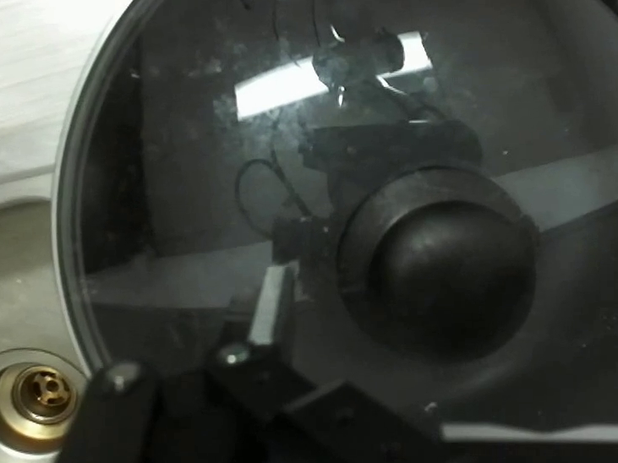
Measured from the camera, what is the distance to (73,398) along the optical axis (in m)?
0.581

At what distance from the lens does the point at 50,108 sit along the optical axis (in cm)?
31.9

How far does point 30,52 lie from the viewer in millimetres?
313

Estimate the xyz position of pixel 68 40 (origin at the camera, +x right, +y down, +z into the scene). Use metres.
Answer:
(-0.118, -0.094, 0.311)

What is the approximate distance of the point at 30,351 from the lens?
566 mm

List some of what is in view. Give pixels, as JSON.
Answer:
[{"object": "dark knob", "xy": [452, 280]}]

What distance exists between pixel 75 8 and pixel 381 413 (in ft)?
0.928

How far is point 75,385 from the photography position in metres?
0.573

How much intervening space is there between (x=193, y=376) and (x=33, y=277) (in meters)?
0.472

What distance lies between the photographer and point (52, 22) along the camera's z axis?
310mm

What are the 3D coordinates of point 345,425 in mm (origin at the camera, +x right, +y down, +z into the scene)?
(5, 29, 92)

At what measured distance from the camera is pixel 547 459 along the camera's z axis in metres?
0.092

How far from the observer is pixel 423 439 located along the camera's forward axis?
0.089 metres

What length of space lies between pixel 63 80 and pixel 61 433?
0.390 metres
